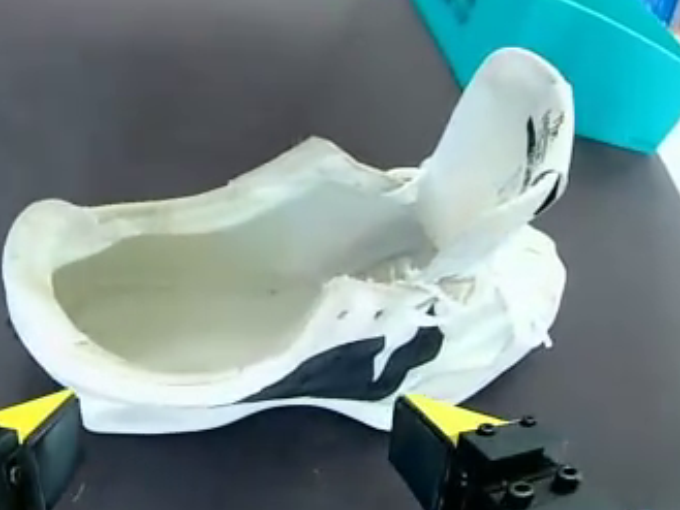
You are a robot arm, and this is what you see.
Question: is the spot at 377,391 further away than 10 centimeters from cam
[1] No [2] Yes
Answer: [2] Yes

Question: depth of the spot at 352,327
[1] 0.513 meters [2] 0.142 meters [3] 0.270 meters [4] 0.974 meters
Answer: [2] 0.142 meters

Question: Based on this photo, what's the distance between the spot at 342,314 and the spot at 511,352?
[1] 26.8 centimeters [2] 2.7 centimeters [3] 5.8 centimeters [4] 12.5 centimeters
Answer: [4] 12.5 centimeters

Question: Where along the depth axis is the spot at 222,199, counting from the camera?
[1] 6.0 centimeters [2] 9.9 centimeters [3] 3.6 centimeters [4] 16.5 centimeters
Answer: [4] 16.5 centimeters

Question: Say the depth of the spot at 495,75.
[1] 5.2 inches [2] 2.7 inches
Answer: [1] 5.2 inches

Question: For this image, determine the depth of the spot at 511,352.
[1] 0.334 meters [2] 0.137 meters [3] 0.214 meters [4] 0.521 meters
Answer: [3] 0.214 meters

